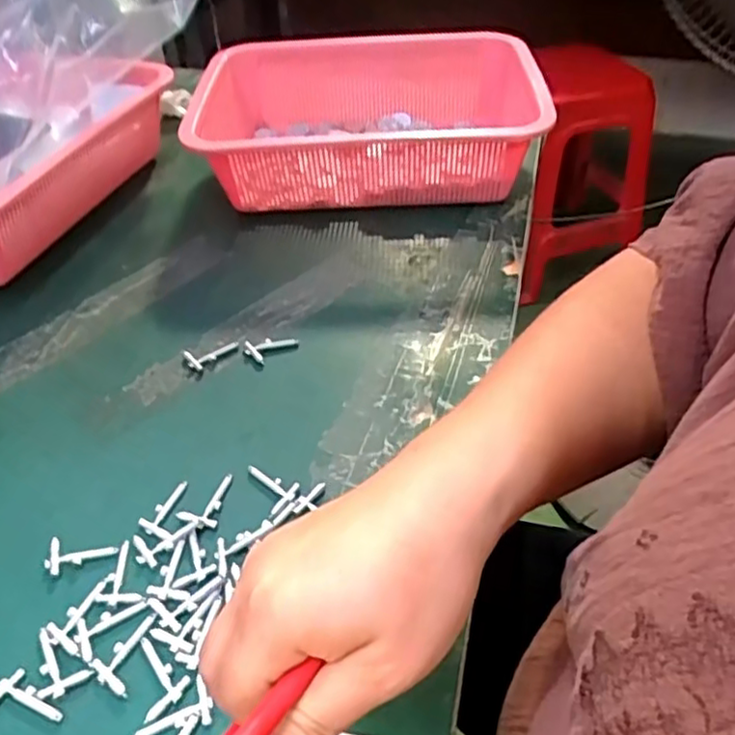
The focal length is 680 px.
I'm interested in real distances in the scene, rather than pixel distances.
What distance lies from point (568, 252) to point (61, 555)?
139.8 cm

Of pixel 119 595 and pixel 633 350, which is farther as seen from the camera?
pixel 119 595

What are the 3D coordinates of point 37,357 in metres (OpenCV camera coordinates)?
(-0.233, -0.007, 0.477)

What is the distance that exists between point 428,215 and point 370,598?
425 mm

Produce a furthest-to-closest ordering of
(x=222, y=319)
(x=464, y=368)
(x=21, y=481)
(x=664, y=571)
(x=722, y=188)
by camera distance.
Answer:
(x=222, y=319)
(x=464, y=368)
(x=21, y=481)
(x=722, y=188)
(x=664, y=571)

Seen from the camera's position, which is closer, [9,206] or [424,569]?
[424,569]

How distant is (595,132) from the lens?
149.5 centimetres

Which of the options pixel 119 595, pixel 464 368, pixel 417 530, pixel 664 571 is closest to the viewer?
pixel 664 571

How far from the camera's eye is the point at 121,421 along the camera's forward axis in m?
0.433

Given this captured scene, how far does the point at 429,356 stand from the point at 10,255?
32.4 centimetres

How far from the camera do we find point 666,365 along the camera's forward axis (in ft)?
0.966

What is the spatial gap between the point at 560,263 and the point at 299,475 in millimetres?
1329

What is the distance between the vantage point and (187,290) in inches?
20.56

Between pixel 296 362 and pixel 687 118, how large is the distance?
72.14 inches

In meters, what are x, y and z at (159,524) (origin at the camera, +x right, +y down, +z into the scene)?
(-0.114, 0.086, 0.371)

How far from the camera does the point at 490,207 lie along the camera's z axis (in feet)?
1.895

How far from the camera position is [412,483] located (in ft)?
0.773

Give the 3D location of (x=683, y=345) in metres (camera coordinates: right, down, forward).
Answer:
(0.135, -0.009, 0.289)

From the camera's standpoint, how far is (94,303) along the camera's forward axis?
0.517 meters

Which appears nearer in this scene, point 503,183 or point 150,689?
point 150,689

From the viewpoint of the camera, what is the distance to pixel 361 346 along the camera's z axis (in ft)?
1.547

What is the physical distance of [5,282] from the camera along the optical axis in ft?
1.725

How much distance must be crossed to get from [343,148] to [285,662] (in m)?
0.409
